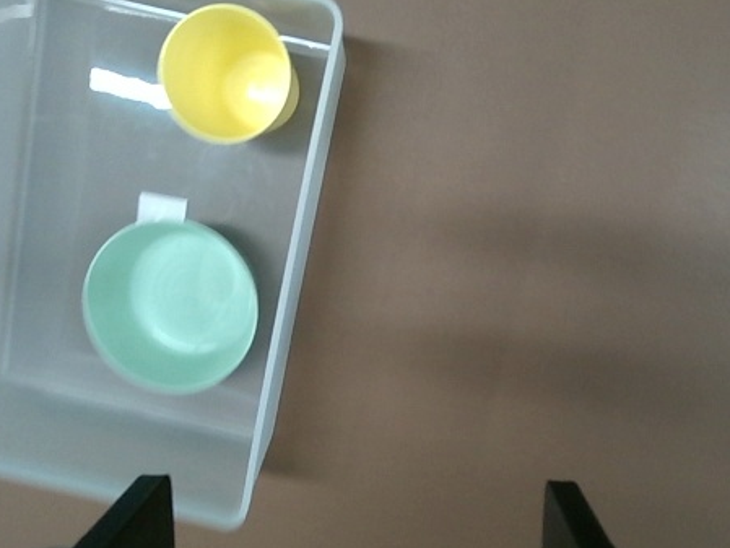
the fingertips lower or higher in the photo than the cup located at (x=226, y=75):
Lower.
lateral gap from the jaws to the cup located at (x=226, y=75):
Left: 111mm.
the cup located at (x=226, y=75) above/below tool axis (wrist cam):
Up: 178mm.
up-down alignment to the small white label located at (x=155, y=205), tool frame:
Up: 88mm.
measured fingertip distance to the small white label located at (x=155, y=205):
363mm.
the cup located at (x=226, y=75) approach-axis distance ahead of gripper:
292mm.
